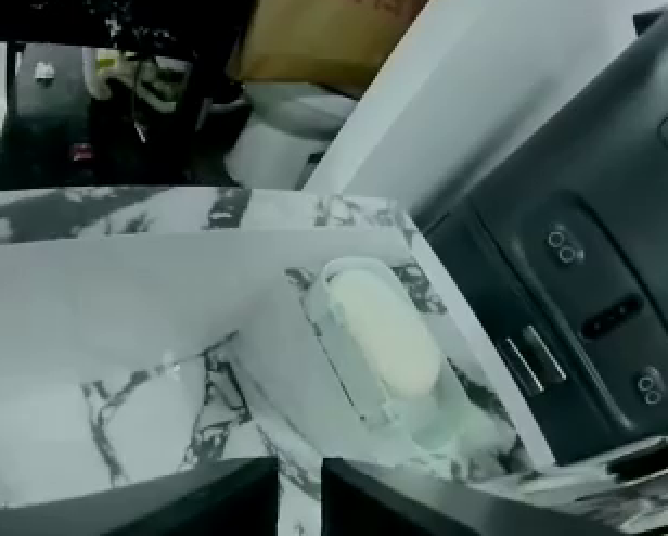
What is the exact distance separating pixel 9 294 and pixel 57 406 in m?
0.14

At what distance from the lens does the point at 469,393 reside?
0.20 metres

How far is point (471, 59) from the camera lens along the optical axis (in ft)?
1.57

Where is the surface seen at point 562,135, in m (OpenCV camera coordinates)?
(0.339, -0.200, 0.426)

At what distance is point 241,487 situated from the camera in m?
0.08

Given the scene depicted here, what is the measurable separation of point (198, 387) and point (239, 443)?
0.06 meters

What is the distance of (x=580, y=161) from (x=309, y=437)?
47.7 cm

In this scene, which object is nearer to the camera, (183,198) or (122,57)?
(183,198)

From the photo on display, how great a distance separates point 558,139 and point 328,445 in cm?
51.4

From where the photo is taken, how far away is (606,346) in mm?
377

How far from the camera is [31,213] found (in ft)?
0.32

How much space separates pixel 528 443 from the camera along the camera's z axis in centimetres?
17.8

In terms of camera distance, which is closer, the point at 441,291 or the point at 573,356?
the point at 441,291

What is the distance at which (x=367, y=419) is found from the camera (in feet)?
0.56

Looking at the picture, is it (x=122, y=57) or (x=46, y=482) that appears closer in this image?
(x=46, y=482)

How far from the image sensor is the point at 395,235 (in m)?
0.24

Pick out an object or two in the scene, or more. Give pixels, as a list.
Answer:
- soap dish (384, 337)

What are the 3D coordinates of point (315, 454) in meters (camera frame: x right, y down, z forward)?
(-0.011, 0.126, 0.202)
